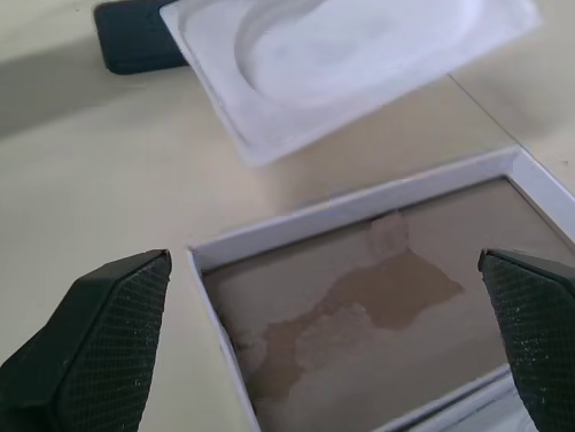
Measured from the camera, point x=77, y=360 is 60 mm away.
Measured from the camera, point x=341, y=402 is 170 mm away.
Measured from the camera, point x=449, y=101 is 307 mm away.
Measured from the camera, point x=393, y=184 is 233 mm away.
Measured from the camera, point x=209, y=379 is 175 mm away.
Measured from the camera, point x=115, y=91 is 296 mm away.
